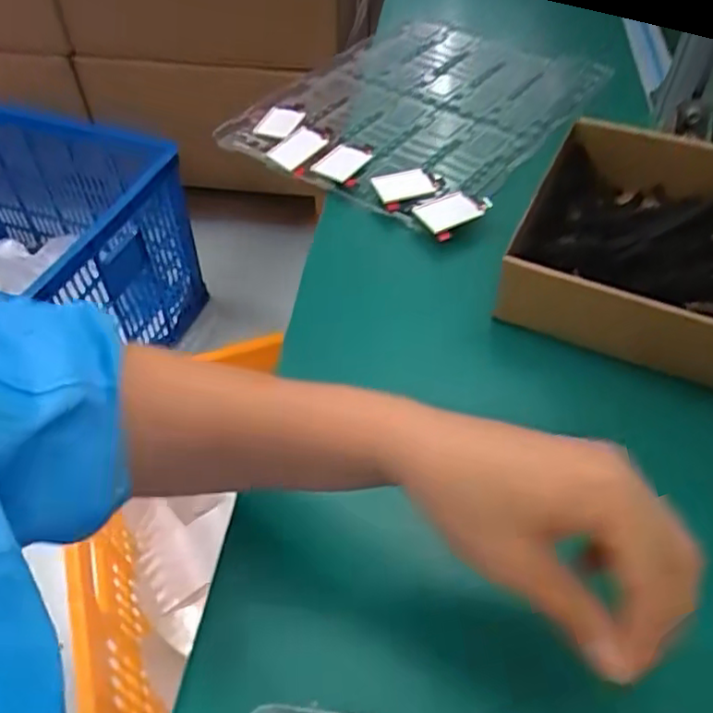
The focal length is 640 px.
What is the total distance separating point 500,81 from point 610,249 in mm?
255

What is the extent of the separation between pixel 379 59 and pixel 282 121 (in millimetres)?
131

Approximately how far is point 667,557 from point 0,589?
236 millimetres

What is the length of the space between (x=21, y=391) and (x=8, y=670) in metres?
0.105

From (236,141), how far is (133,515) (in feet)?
1.785

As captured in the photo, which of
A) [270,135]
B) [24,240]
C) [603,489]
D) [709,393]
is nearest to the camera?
[603,489]

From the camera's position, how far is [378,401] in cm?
27.3

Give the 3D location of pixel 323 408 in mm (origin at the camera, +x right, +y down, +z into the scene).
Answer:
(-14, 23, 284)

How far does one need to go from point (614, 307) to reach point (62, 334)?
0.313m

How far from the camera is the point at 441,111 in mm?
596

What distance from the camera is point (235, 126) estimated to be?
22.84 inches

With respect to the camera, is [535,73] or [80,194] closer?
[535,73]

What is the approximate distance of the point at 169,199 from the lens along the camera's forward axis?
3.832 ft

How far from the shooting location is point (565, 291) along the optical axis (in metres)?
0.401

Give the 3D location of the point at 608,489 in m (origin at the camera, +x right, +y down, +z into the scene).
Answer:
(0.087, 0.046, 0.222)

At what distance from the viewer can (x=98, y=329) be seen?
316 millimetres

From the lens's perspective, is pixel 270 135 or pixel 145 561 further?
pixel 145 561

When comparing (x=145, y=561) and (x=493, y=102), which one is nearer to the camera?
(x=493, y=102)

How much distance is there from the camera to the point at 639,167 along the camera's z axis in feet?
1.664

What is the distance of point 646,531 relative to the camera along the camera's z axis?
22.2 centimetres

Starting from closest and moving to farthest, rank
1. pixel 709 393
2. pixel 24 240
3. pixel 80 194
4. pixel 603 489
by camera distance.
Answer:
1. pixel 603 489
2. pixel 709 393
3. pixel 80 194
4. pixel 24 240

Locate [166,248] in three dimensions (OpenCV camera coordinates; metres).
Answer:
(-0.360, -0.204, 1.220)

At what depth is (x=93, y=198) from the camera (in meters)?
1.228
